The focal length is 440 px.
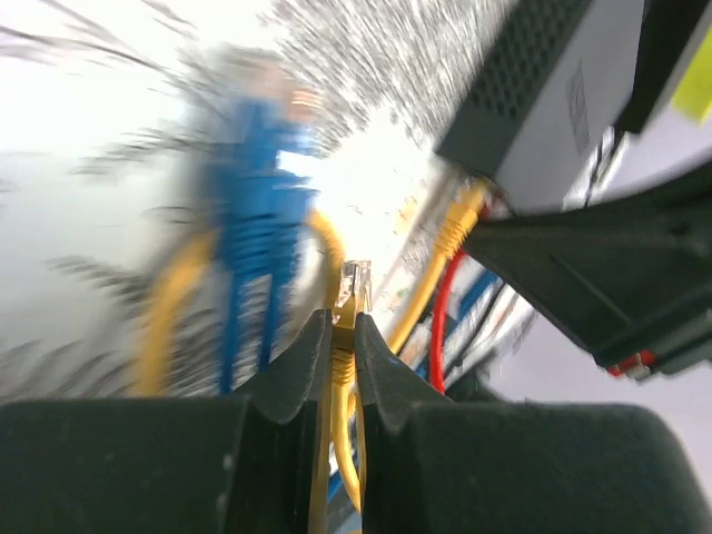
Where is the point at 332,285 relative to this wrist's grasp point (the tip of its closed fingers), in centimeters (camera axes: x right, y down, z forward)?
(-0.4, -1.3, 0.6)

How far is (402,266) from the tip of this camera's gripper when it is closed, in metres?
0.063

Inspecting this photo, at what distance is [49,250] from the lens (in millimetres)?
77

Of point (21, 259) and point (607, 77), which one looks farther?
point (607, 77)

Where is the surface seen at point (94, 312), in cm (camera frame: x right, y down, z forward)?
(-5.3, 0.9, 9.1)

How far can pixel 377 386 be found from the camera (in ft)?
0.276

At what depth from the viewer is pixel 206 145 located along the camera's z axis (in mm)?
90

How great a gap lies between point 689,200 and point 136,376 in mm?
216

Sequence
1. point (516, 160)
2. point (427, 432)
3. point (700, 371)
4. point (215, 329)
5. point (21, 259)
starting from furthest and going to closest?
point (700, 371) > point (516, 160) > point (215, 329) > point (21, 259) > point (427, 432)

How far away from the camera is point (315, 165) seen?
0.391 feet

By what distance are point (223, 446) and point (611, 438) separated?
30 mm

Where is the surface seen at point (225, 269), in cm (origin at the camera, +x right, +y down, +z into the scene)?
(-3.0, 0.0, 10.9)

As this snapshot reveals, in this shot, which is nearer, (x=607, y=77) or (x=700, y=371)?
(x=607, y=77)

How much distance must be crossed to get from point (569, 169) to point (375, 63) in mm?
169

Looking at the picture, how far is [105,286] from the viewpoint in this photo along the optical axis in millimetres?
89

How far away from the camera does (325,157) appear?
0.397 ft

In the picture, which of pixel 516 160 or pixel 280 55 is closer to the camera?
pixel 280 55

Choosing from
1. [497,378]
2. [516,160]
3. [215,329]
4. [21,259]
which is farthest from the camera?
[497,378]

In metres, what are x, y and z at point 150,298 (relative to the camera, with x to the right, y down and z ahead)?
(-0.045, 0.006, 0.100)

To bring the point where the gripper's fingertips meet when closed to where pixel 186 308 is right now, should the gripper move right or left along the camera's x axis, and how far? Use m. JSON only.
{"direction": "left", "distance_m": 0.039}

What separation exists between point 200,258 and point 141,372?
3.0 centimetres

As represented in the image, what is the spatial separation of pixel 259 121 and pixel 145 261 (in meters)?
0.039

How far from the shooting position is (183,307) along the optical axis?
0.110 metres

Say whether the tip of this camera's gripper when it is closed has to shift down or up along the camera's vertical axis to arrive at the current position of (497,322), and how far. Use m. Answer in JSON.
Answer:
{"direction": "down", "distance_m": 0.040}

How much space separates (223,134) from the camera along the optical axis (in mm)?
92

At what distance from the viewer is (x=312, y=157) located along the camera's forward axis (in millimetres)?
117
